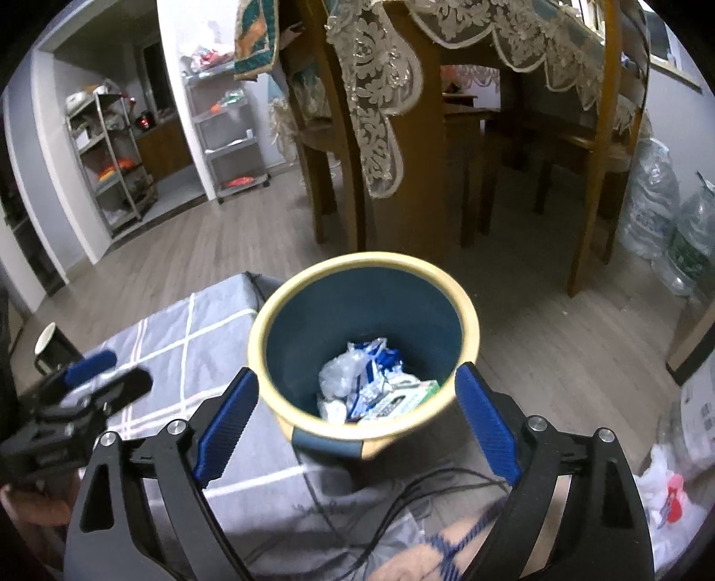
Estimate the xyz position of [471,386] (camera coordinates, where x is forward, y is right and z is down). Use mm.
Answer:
(100, 46, 37)

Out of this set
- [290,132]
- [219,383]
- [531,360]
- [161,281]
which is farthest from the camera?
[161,281]

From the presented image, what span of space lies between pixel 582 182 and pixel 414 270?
1.438 m

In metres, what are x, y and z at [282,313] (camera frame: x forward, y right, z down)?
(0.357, -0.101, 0.024)

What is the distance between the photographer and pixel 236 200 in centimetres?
146.3

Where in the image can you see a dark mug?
[48,349]

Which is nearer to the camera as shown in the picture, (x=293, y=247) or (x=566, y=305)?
(x=566, y=305)

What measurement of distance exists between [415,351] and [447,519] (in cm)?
30.5

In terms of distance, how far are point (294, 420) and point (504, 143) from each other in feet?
2.662

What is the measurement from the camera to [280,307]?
1.165 feet

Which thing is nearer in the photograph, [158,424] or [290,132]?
[158,424]

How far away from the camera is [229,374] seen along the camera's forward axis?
12.35 inches

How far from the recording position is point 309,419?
8.99 inches

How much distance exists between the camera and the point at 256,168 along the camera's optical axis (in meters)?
1.536

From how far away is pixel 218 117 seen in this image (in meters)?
1.256

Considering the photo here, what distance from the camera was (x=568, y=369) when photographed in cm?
46.2

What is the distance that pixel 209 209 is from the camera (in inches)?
57.04

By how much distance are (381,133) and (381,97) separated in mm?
57
